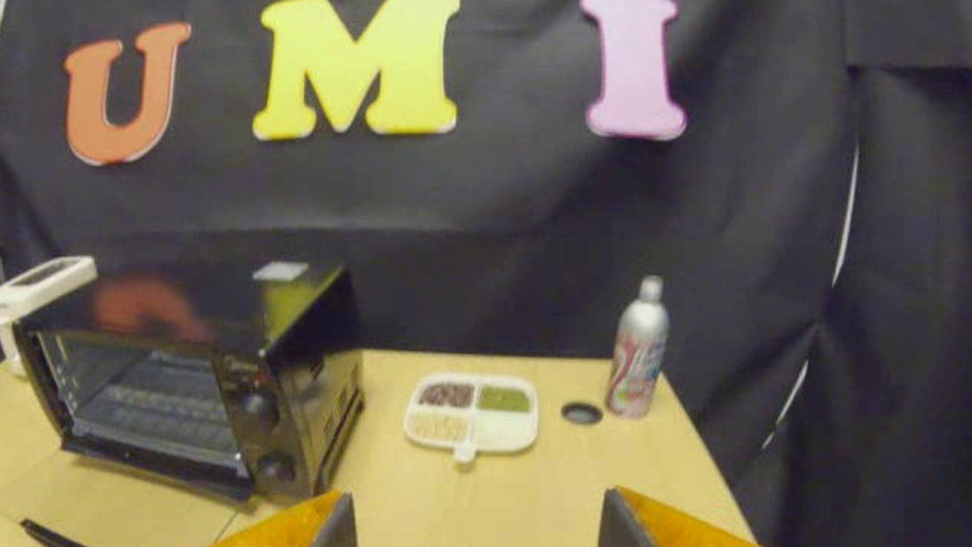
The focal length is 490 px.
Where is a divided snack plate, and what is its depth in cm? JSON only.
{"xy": [470, 412], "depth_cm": 61.2}
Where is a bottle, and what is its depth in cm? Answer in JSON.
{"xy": [644, 318], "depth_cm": 58.0}
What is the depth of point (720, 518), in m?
0.432
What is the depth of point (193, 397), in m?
0.541
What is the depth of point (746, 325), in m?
0.871
